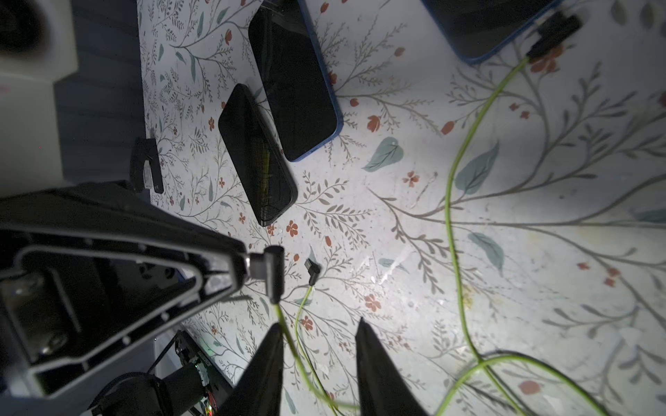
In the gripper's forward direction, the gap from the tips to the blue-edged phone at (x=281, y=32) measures 200mm.
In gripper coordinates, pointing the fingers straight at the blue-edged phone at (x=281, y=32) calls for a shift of 41mm to the left and 125mm up.
